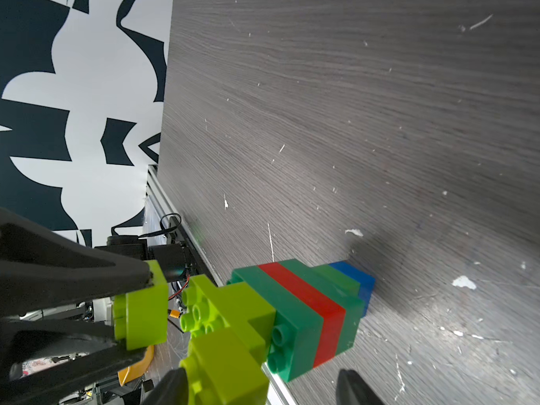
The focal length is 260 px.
Considering the lime-green lego brick at (231,305) and the matte grey wood grain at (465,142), which is farther from the gripper's fingertip position?
A) the lime-green lego brick
B) the matte grey wood grain
=> B)
Hey, if the robot just pushed the gripper straight forward, would it end up more than 1 centimeter off from the red block at (305,292)?
A) Yes
B) No
=> A)
Taking the green brick at (297,328) as the fixed target, in which direction, right or left, must the matte grey wood grain travel within the frame?
A) left
B) right
=> A)
